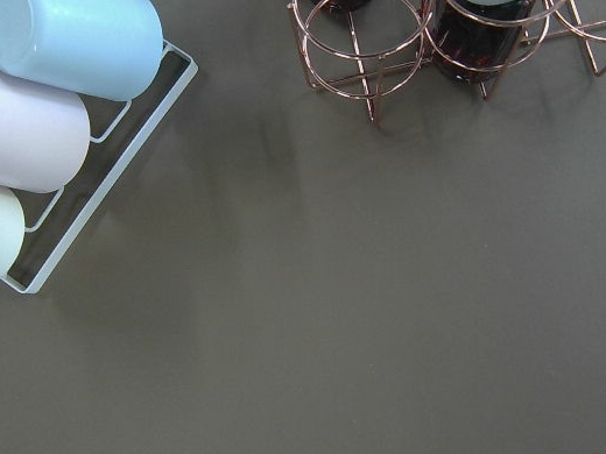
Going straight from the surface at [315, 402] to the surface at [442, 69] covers 11in.
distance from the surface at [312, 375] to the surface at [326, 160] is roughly 7in
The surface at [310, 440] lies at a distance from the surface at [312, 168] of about 8in.
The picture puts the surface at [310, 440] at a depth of 16in.
